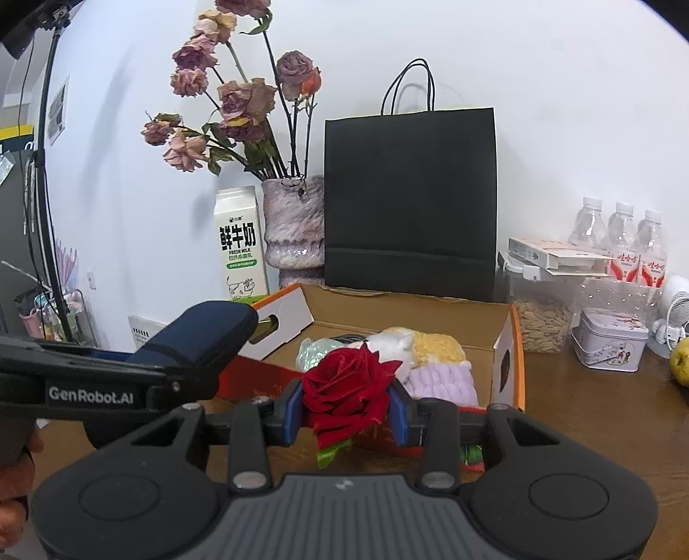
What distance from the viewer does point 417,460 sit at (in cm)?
23.9

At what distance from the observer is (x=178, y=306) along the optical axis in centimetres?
86.6

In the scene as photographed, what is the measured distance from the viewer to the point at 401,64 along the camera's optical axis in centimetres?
41.3

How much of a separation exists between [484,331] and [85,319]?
5.828 feet

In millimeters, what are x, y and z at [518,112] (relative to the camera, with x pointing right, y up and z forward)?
(267, 307, 370)

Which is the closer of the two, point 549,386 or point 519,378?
point 519,378

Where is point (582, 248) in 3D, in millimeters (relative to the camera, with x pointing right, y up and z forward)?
(320, 84, 340)

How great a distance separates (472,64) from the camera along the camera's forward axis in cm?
36.7

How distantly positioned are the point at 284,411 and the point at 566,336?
41.8 centimetres

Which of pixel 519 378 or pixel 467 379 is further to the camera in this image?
pixel 467 379

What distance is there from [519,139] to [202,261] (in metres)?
0.743

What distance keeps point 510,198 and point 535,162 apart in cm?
7.5

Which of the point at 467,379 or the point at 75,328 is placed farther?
the point at 75,328

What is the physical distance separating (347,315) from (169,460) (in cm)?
42.7

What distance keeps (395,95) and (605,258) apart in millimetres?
382

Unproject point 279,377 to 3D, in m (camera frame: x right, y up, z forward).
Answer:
(-0.057, -0.057, 0.267)

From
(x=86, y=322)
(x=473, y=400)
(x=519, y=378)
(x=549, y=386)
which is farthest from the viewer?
(x=86, y=322)

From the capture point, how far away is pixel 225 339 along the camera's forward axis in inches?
7.39

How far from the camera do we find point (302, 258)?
0.482m

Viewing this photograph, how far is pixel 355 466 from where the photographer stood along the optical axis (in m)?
0.239

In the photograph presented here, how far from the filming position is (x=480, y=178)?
1.109 feet

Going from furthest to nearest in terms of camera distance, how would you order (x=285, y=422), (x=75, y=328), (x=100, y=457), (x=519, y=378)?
(x=75, y=328), (x=519, y=378), (x=285, y=422), (x=100, y=457)

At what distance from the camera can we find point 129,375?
92mm
